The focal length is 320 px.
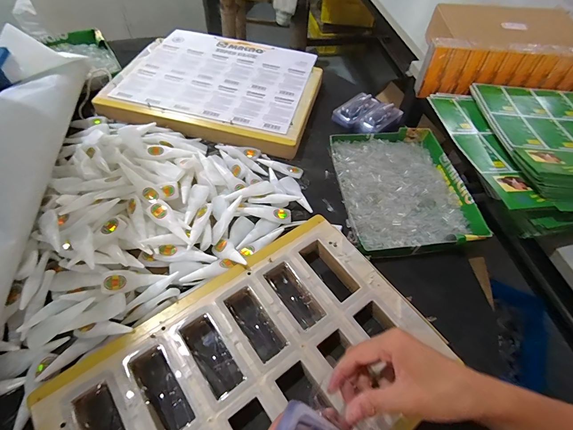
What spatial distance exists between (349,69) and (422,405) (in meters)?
2.475

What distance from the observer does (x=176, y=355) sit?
368 millimetres

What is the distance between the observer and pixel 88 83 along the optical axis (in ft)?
2.180

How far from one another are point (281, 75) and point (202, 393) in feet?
2.056

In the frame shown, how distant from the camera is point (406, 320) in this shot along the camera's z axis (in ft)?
1.332

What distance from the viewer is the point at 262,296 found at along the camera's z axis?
41.4 cm

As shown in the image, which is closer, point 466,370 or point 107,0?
point 466,370

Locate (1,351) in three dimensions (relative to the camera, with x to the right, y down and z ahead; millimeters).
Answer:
(-341, 163, 377)

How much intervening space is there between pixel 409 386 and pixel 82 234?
42.6 cm

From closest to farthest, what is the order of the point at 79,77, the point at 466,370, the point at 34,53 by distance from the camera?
the point at 466,370 → the point at 34,53 → the point at 79,77

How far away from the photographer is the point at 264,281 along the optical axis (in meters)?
0.427

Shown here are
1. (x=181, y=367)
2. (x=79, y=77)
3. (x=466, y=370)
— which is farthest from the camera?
(x=79, y=77)

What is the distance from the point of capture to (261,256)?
1.474 ft

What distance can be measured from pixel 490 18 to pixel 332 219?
27.57 inches

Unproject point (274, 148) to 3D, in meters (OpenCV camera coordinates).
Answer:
(-0.023, -0.127, 0.600)

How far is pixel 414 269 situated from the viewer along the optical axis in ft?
1.650

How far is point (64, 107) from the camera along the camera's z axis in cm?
56.9

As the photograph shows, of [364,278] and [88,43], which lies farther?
[88,43]

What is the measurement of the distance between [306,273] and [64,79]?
22.86 inches

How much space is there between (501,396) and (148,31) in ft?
8.926

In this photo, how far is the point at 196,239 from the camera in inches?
18.23

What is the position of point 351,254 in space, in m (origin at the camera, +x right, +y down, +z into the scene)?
(0.094, 0.058, 0.456)

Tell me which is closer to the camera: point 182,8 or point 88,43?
point 88,43
